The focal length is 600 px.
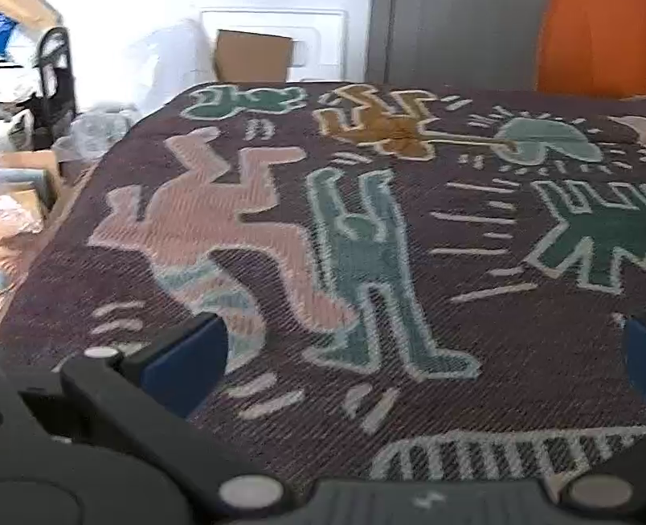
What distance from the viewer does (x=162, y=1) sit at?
172.4cm

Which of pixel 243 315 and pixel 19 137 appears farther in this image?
pixel 19 137

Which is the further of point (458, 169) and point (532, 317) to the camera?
point (458, 169)

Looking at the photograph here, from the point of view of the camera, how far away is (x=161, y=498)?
6.3 centimetres

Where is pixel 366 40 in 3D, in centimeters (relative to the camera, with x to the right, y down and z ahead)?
(12.6, -69.3, 178.5)

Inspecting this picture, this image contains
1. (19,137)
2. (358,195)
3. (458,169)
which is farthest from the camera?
(19,137)

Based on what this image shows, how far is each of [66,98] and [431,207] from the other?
1.734 m

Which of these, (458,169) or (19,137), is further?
(19,137)

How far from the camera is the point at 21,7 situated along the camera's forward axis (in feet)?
5.207

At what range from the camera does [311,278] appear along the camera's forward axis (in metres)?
0.386

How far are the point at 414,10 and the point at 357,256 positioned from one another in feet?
5.109

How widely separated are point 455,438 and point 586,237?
8.77 inches

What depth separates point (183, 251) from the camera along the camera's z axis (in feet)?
1.315

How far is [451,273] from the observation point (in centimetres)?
39.3

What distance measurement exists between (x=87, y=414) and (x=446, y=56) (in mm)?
1903

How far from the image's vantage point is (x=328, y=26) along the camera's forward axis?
174.5cm

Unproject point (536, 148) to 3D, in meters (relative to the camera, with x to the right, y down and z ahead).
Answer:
(0.205, -0.109, 0.543)

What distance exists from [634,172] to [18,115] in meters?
1.651

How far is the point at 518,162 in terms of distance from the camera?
0.524 meters

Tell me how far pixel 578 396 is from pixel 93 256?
317mm

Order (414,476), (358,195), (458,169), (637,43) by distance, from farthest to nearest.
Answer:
1. (637,43)
2. (458,169)
3. (358,195)
4. (414,476)

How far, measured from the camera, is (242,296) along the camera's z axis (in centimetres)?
37.0

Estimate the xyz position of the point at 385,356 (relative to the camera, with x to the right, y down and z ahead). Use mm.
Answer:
(34, 53, 332)
